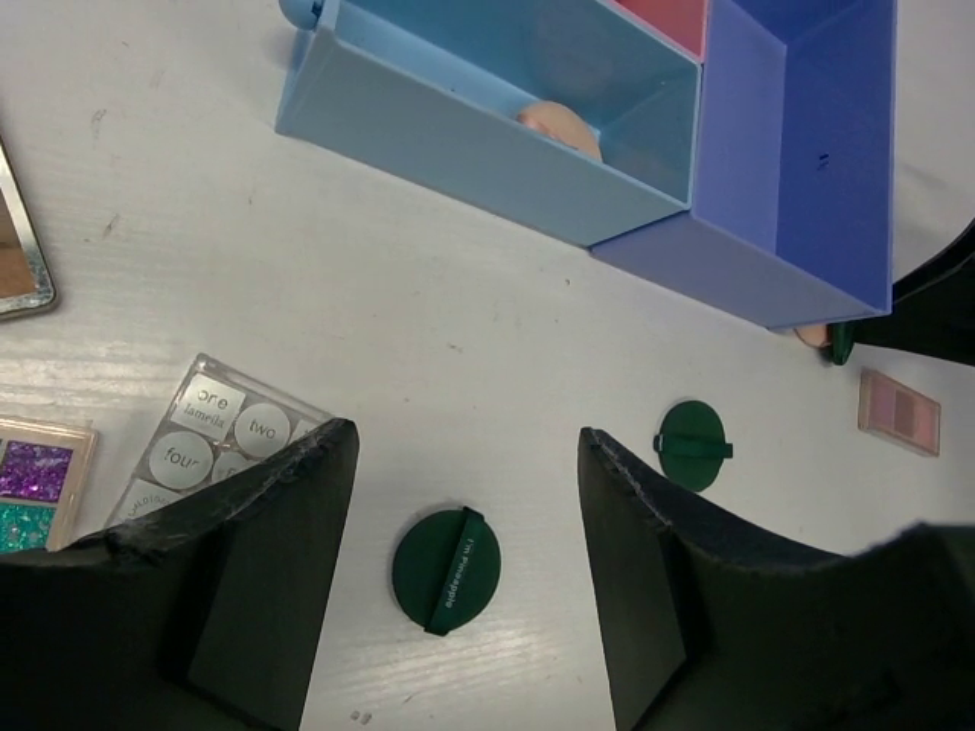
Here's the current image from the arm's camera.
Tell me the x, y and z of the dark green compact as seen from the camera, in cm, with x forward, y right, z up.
[26.1, -1.8, -8.6]

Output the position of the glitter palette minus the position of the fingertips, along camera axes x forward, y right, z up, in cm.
[4.2, -13.9, -1.9]

